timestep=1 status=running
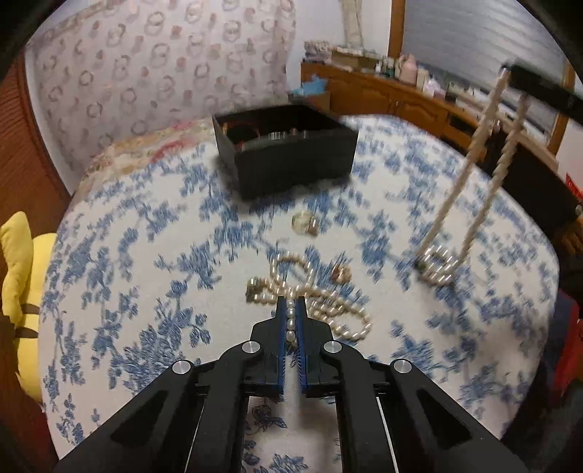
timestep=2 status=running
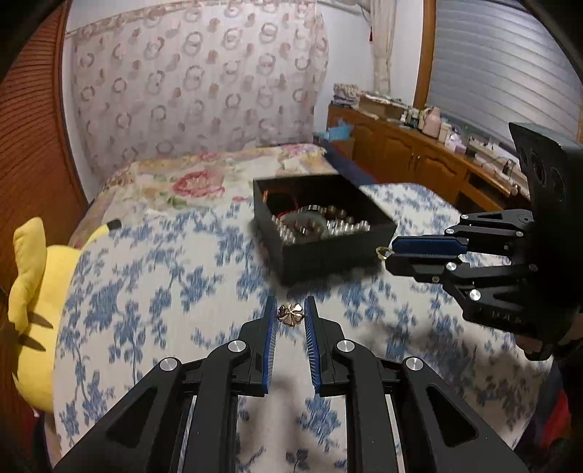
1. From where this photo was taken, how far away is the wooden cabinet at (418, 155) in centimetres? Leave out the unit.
123.9
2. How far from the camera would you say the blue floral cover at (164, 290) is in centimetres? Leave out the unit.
20.0
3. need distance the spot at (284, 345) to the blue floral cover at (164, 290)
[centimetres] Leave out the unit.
13.2
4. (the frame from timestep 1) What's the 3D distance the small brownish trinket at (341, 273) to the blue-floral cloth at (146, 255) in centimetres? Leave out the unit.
16.4
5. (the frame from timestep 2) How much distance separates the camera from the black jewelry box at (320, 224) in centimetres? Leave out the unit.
25.9
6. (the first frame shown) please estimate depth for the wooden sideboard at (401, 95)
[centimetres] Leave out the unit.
106.8
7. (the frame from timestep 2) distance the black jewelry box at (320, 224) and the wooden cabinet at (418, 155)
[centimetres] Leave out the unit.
140.8
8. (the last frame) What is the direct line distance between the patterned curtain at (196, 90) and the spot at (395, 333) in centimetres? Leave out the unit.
201.0
